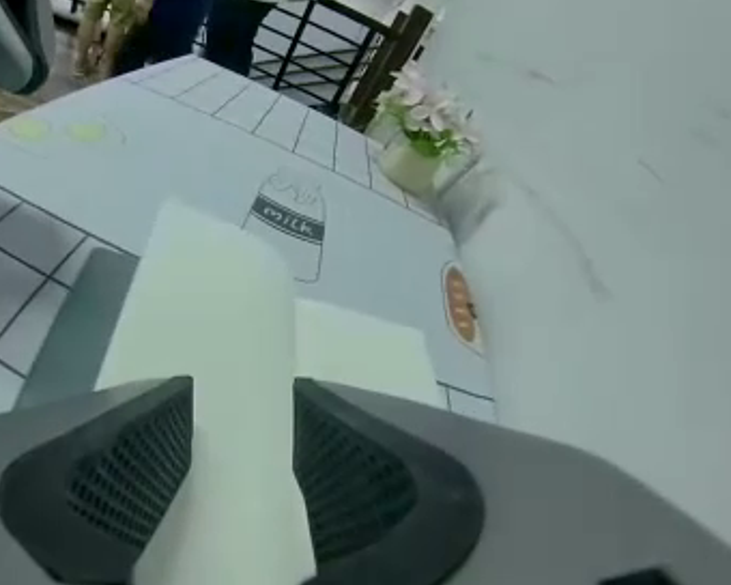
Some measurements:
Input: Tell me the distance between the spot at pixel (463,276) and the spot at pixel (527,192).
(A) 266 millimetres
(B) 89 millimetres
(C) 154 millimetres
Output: C
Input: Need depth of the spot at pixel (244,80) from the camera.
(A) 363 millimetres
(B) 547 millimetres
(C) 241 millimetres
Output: B
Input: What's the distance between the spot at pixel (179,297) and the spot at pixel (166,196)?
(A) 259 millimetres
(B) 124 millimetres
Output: B
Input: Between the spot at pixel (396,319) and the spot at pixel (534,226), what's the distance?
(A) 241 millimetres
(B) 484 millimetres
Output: A
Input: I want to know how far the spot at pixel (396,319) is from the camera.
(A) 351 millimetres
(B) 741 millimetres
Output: A
